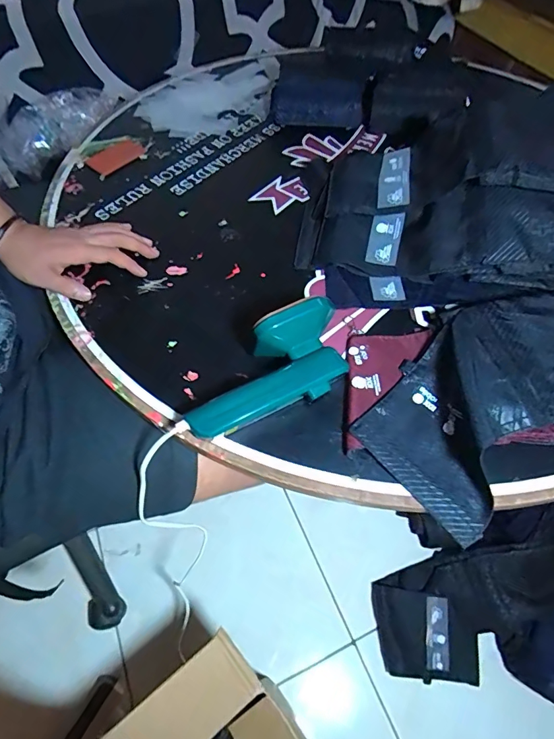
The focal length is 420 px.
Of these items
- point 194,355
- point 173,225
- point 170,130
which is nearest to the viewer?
point 194,355

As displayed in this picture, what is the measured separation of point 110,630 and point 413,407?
2.378 feet

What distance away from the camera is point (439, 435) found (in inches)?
16.25

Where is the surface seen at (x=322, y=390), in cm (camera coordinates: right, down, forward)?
(4.5, 2.0, 41.2)

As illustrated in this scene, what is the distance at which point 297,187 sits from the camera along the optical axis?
2.090ft

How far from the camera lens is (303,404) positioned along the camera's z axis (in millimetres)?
431

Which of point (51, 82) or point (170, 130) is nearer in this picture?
point (170, 130)

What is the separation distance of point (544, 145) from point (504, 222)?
0.381 feet

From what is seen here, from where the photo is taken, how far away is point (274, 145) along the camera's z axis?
709 millimetres

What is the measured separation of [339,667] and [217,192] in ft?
2.803

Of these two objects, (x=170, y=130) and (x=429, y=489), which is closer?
(x=429, y=489)

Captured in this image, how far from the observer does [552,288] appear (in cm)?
46.8

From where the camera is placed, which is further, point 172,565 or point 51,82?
point 51,82

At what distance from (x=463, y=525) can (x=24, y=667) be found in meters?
0.814

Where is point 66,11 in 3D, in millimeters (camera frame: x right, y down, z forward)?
(-579, -987, 1152)

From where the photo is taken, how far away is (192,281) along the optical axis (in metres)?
0.529

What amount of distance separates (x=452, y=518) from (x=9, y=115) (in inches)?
53.21

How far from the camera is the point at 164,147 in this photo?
27.68 inches

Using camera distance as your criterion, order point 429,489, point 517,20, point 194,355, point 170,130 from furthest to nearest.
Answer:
point 517,20 > point 170,130 > point 194,355 > point 429,489

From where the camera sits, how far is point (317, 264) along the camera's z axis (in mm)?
540

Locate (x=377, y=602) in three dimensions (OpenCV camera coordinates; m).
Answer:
(0.194, 0.449, 0.807)

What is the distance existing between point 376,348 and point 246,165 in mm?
406

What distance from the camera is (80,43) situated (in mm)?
1155
